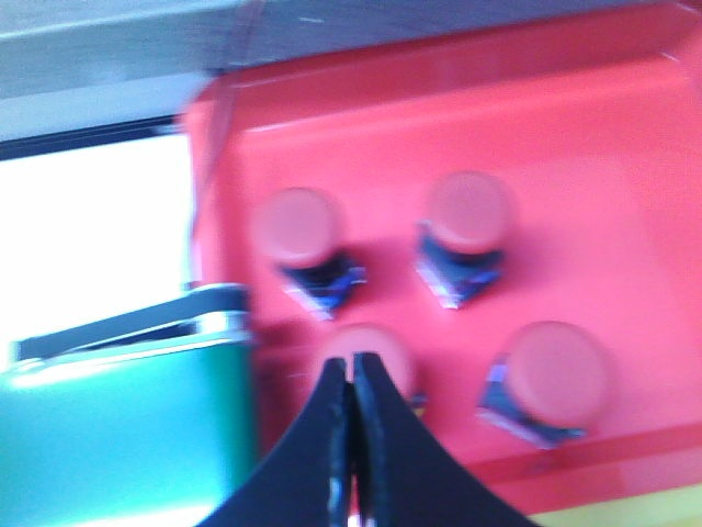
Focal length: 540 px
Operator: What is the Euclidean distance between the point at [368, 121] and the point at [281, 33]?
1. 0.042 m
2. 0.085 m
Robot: 2.
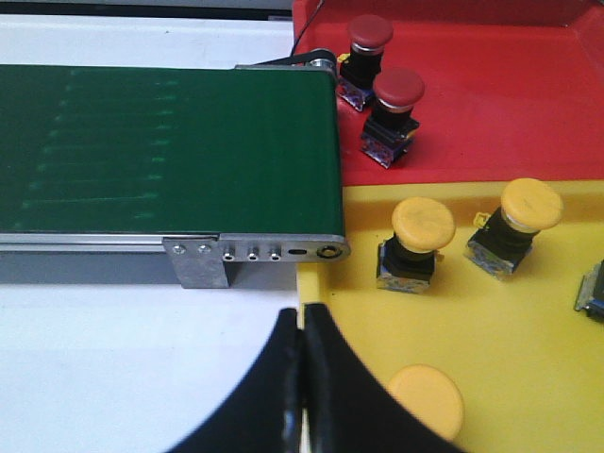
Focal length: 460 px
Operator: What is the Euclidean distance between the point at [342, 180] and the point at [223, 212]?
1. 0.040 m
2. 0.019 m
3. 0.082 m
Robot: 3.
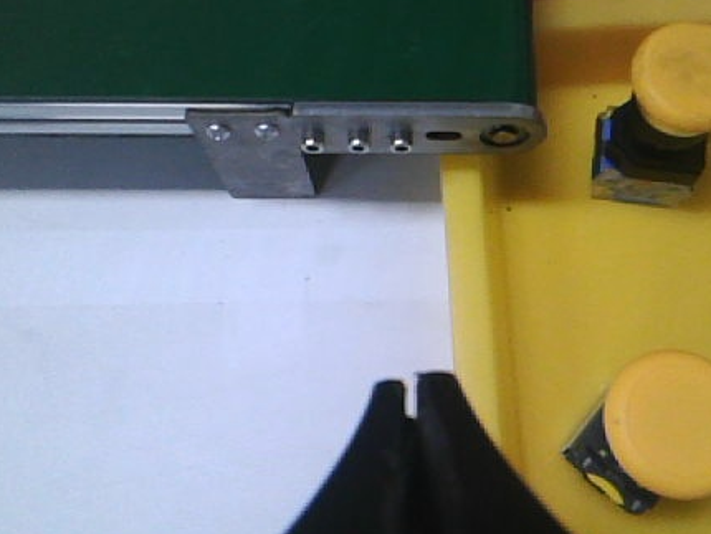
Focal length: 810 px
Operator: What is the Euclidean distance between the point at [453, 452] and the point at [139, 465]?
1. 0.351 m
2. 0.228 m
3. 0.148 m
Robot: 2.
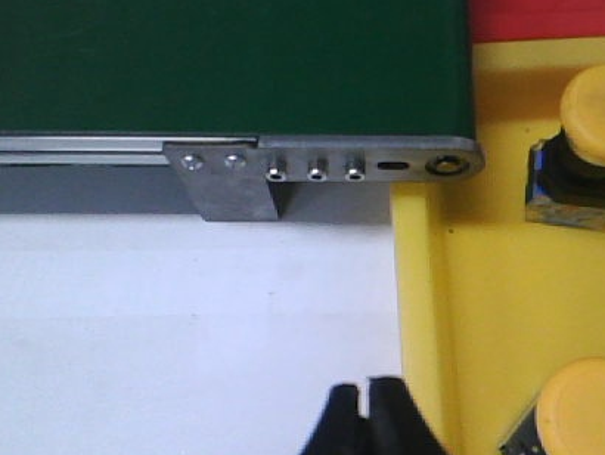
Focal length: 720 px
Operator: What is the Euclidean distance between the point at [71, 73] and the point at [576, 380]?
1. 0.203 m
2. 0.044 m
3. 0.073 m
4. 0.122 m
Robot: 1.
